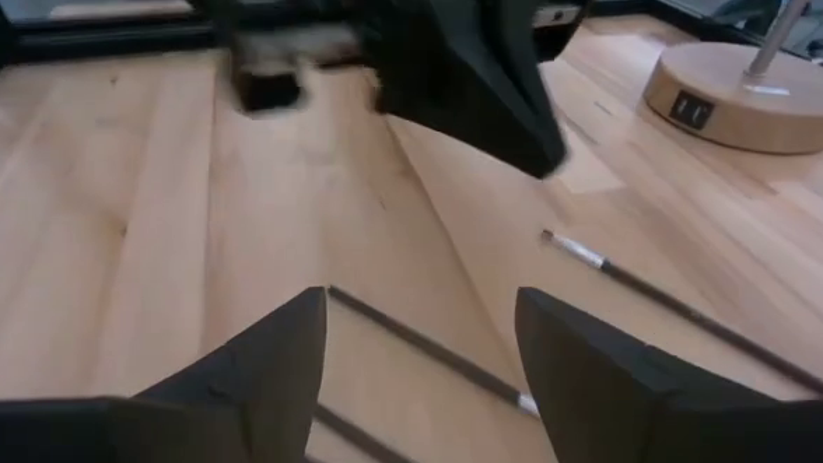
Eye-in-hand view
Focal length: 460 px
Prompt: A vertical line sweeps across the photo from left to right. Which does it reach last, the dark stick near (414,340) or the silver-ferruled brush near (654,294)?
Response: the silver-ferruled brush

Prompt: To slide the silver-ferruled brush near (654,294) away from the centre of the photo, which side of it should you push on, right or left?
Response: left

